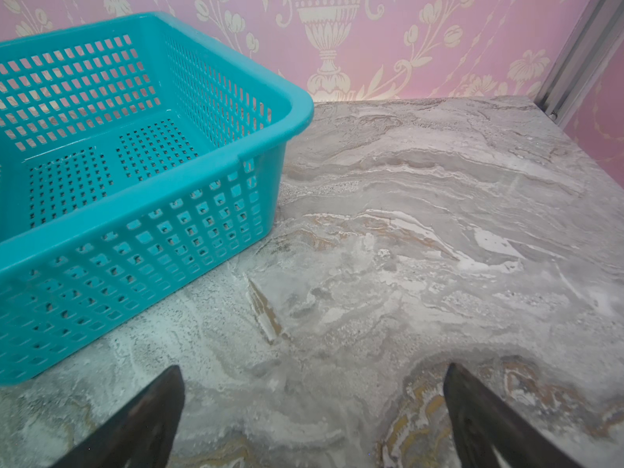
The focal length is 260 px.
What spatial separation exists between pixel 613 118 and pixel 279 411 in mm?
468

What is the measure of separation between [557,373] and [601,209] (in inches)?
6.47

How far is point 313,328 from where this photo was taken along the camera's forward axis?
176 mm

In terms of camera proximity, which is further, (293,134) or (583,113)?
(583,113)

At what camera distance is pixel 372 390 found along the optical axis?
0.501 feet

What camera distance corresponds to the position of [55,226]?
10.0 centimetres

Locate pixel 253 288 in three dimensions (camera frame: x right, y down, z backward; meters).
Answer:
(-0.043, 0.038, -0.196)

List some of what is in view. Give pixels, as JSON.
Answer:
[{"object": "teal plastic mesh basket", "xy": [96, 251]}]

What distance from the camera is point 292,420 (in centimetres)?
14.5

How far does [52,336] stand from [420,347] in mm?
213

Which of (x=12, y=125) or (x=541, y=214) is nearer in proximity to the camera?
(x=541, y=214)

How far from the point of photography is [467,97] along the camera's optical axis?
367 mm

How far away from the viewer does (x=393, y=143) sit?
307 mm

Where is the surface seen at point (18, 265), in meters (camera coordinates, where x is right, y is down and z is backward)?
(-0.102, 0.010, -0.092)

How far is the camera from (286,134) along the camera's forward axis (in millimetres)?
133

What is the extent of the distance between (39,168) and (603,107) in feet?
2.259

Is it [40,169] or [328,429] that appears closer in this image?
[328,429]

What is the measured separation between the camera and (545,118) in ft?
1.064
